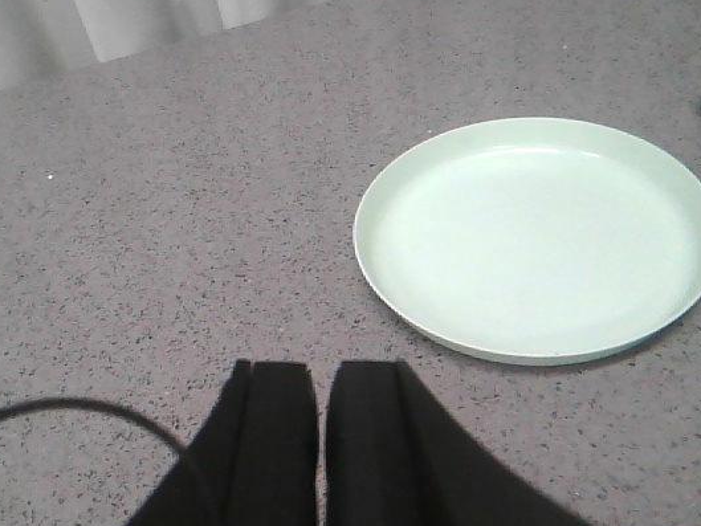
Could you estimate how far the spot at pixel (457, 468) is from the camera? 3.2 in
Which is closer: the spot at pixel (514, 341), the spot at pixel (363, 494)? the spot at pixel (363, 494)
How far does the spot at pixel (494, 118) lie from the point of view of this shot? 17.8 in
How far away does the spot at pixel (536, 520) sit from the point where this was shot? 2.8 in
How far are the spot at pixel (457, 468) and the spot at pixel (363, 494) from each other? 0.5 in
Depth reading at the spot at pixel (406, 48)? 21.4 in
